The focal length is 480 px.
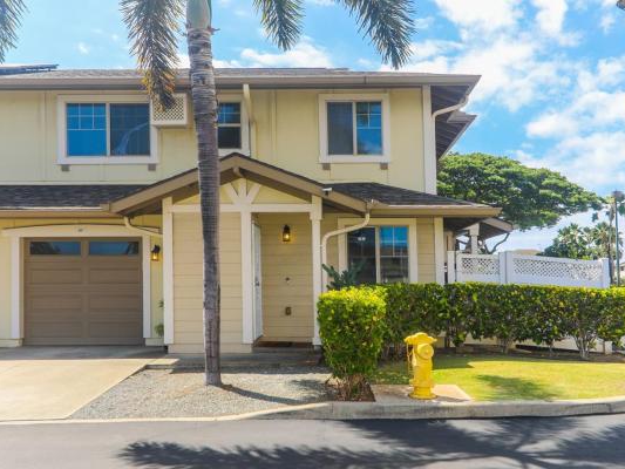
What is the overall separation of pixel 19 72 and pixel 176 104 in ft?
20.0

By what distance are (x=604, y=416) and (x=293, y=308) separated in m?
6.27

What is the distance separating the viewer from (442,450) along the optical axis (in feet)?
15.4

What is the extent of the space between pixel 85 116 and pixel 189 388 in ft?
24.6

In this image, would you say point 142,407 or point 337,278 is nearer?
point 142,407

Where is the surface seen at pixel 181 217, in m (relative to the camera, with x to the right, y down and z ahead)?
(-2.46, -0.32, 9.04)

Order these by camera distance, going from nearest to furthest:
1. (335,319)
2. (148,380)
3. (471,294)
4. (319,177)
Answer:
(335,319)
(148,380)
(471,294)
(319,177)

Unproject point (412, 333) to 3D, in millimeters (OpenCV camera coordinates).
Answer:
(1848, 1832, 8720)

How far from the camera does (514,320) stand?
29.9 feet

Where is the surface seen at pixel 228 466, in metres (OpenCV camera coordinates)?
(-0.78, 2.15, 4.45)

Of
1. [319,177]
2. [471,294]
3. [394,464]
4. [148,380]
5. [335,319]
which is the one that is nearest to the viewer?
[394,464]

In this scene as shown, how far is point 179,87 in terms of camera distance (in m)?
10.8

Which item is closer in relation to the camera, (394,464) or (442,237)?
(394,464)

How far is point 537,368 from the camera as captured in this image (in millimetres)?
7781

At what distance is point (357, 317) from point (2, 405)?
4820mm

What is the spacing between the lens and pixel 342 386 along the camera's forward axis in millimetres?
6313

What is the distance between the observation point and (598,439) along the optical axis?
4891mm

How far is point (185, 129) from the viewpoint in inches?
439

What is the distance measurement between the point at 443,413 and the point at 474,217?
537 cm

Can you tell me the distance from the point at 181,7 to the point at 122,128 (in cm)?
358

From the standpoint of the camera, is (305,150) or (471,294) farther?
(305,150)

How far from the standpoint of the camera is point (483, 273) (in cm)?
977

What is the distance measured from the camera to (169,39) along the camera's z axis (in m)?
8.54
